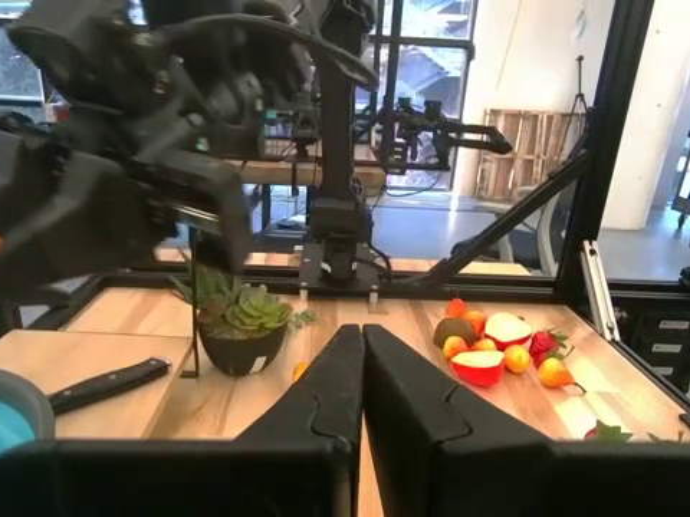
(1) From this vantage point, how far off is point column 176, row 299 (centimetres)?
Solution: ~67.8 centimetres.
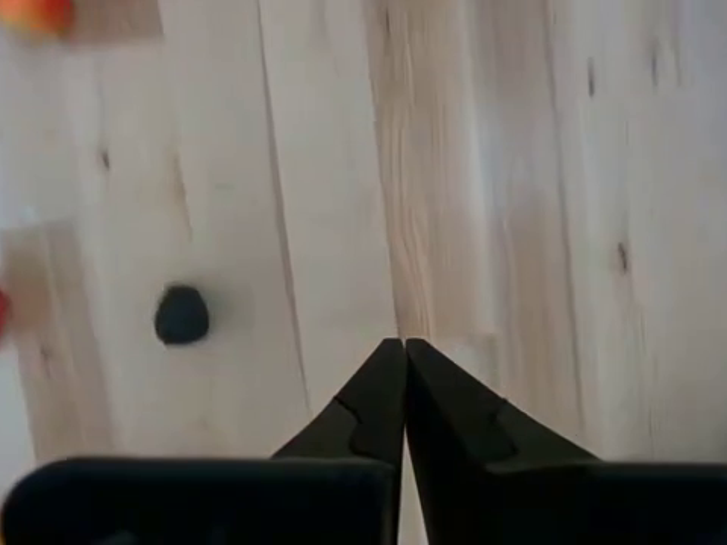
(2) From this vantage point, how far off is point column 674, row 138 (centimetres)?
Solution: ~21.2 centimetres.
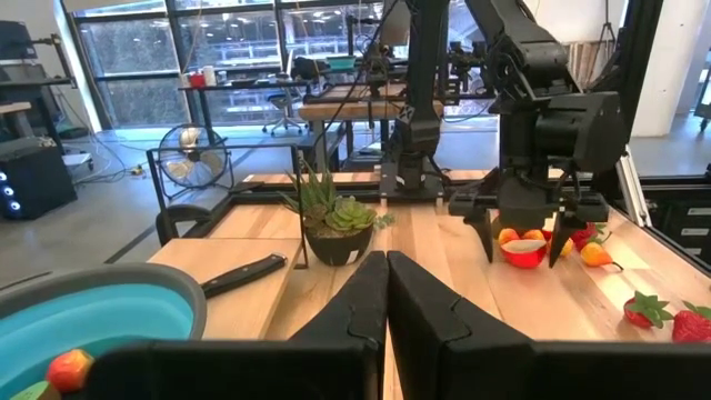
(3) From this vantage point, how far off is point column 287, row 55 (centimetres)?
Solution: ~394.7 centimetres.
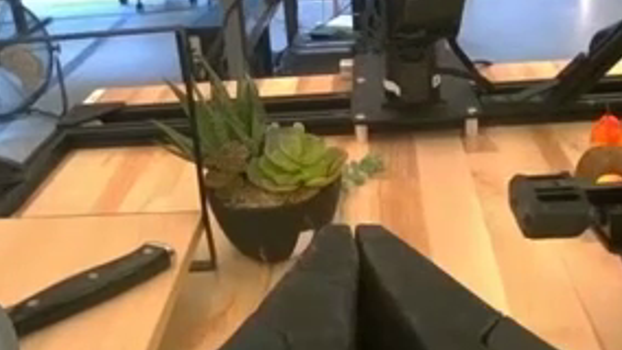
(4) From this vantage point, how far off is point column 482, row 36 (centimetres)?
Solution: ~328.8 centimetres.
